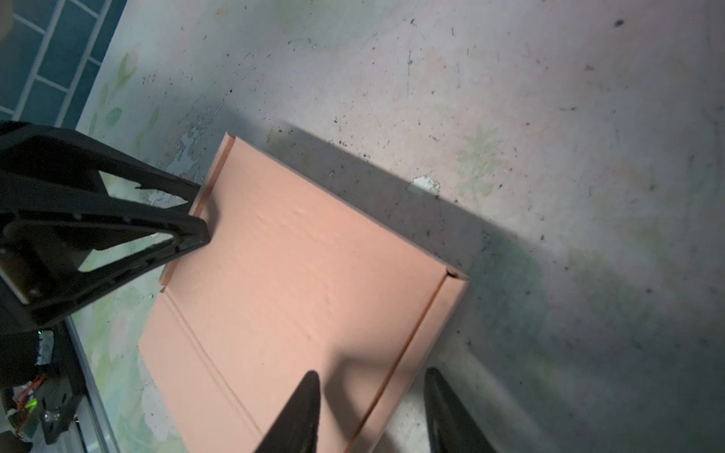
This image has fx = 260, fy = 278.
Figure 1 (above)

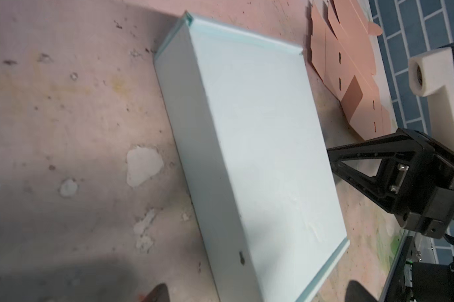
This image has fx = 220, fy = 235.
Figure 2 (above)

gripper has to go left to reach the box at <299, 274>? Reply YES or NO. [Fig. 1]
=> YES
